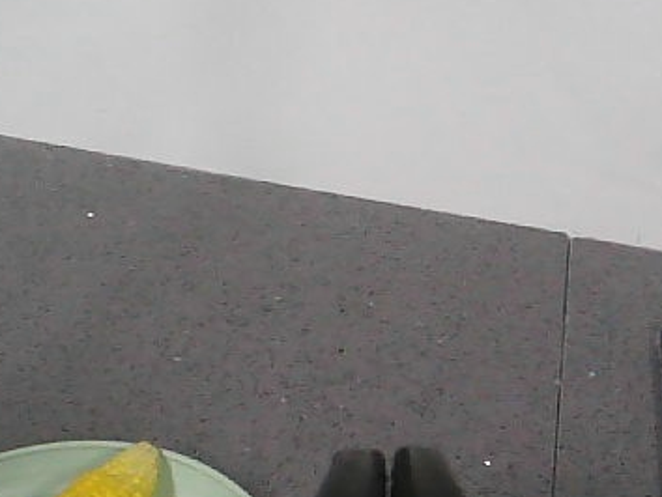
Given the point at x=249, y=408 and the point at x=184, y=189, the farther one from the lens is the point at x=184, y=189.
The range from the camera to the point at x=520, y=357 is 21 in.
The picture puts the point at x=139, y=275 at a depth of 24 in.
